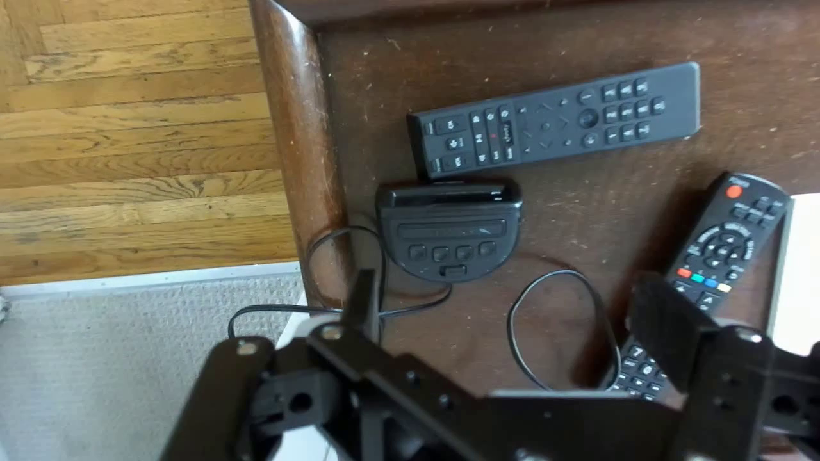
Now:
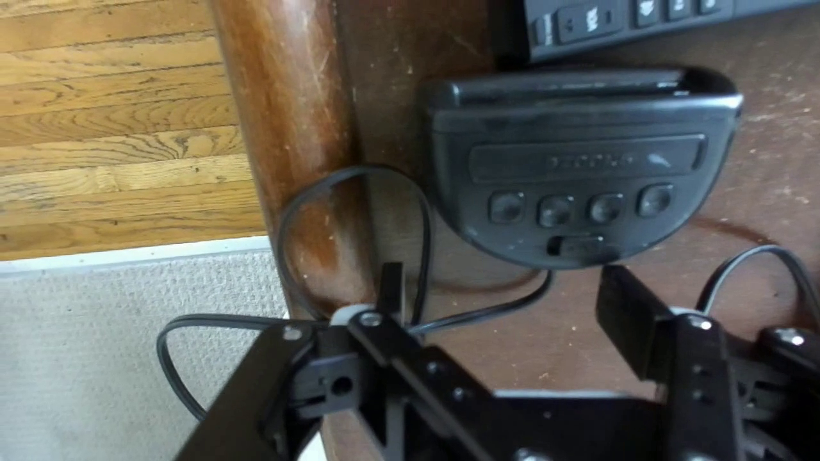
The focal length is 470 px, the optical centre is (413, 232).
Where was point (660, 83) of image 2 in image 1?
[492, 192]
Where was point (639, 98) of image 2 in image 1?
[474, 201]
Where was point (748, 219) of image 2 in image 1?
[557, 256]
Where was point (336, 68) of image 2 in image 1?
[336, 179]
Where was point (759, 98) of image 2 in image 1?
[551, 195]
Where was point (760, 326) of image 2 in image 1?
[576, 318]
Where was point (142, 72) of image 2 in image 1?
[169, 126]
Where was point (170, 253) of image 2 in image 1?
[182, 278]
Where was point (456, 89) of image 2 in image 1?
[394, 194]
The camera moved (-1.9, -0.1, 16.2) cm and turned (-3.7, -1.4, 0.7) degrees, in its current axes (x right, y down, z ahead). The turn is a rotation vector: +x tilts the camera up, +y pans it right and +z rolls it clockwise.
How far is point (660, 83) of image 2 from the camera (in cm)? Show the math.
Same point in image 1: (492, 192)
Lens distortion: small
With the camera's turn undone = (492, 192) rotated by (3.7, 1.4, -0.7) degrees = (504, 160)
Parallax in x = 504 - 660 = -156 px
Pixels from centre = 504 - 413 = 91 px
Depth = (focal length * move right - pixels from centre * move ahead) / parallax = (470 * (-1.9) - 91 * 16.2) / (-156) = (-893 - 1474.2) / (-156) = -2367.2 / (-156) = 15.2 cm
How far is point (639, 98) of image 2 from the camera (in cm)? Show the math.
Same point in image 1: (474, 201)
Lens distortion: small
With the camera's turn undone = (474, 201) rotated by (3.7, 1.4, -0.7) degrees = (486, 169)
Parallax in x = 486 - 639 = -153 px
Pixels from centre = 486 - 413 = 73 px
Depth = (focal length * move right - pixels from centre * move ahead) / parallax = (470 * (-1.9) - 73 * 16.2) / (-153) = (-893 - 1182.6) / (-153) = -2075.6 / (-153) = 13.6 cm
